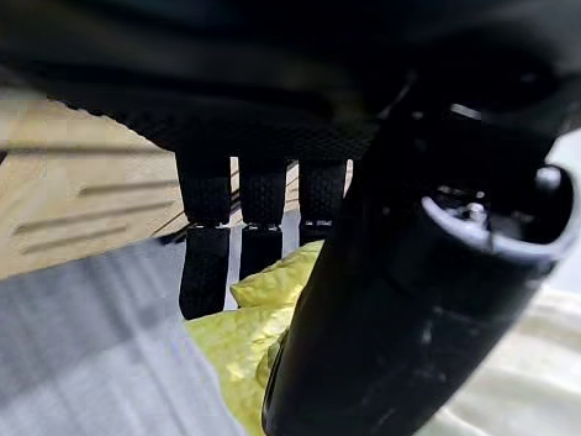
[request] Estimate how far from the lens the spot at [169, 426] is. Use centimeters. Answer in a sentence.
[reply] The spot at [169, 426] appears at a camera distance of 79.1 cm.
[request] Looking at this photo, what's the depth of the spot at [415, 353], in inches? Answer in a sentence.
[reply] The spot at [415, 353] has a depth from the camera of 2.3 in.
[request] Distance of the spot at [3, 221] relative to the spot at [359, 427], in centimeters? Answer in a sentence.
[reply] The estimated distance from the spot at [3, 221] to the spot at [359, 427] is 53.4 cm.
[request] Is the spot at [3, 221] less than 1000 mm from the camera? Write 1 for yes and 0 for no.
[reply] 1
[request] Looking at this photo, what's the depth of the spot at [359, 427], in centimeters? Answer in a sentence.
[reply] The spot at [359, 427] is at a depth of 7.0 cm.
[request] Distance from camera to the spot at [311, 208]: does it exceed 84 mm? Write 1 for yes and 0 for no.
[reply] 1
